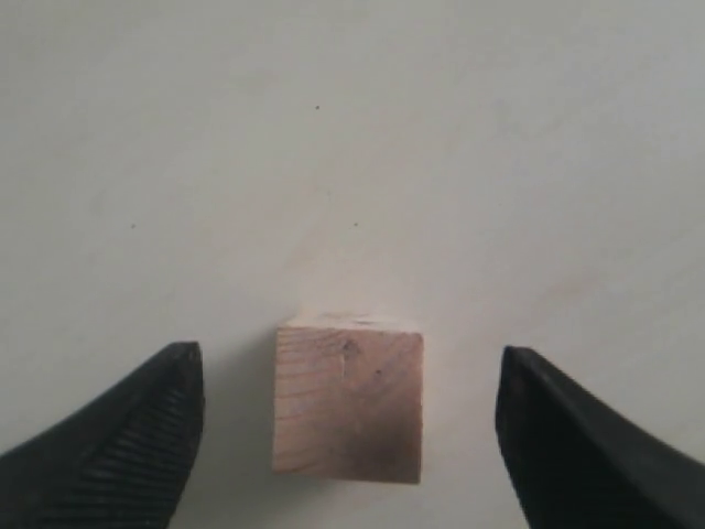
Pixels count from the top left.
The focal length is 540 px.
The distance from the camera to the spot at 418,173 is 7.1 in.
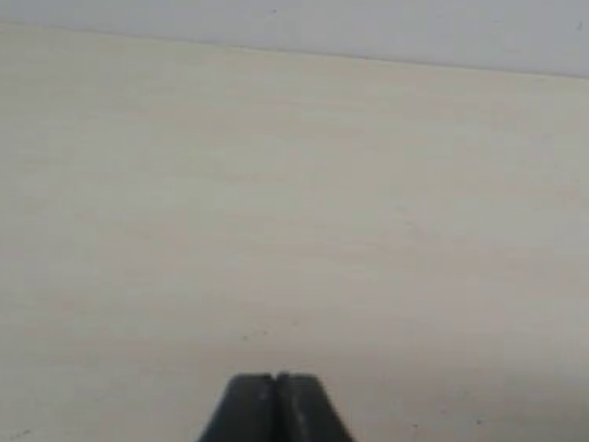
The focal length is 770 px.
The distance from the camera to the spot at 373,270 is 16.8 in.
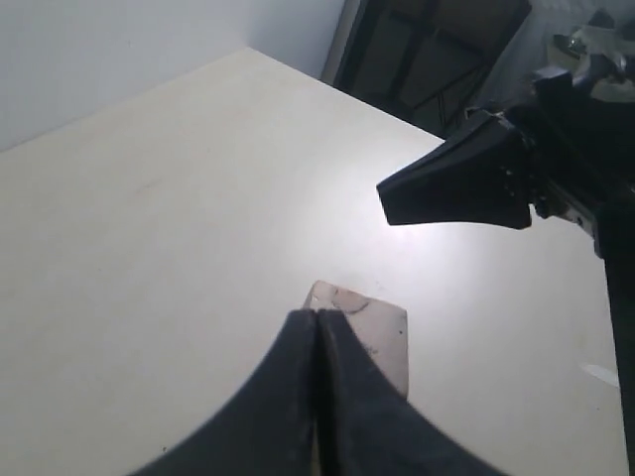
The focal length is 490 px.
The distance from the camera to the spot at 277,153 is 26.7 in.
